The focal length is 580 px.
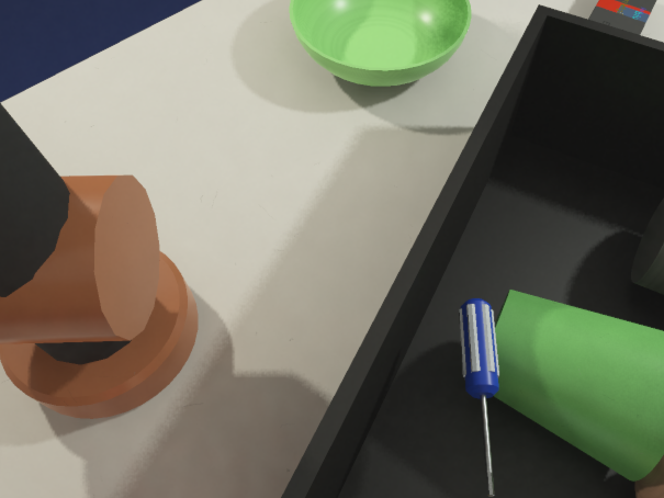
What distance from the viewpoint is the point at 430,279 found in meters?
0.34

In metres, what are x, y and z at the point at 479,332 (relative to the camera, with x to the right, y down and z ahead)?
(0.077, 0.044, 0.299)

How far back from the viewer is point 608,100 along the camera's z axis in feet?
1.31

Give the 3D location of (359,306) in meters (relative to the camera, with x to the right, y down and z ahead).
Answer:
(0.019, 0.040, 0.403)

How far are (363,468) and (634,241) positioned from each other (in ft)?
0.84

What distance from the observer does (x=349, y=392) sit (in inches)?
9.86

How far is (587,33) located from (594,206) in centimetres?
13.2

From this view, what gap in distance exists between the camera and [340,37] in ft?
1.77

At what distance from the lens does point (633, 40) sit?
35.7 cm

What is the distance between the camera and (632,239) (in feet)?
1.36

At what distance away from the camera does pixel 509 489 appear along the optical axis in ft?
1.09

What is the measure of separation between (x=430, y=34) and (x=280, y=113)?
0.532ft

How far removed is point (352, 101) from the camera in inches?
19.81
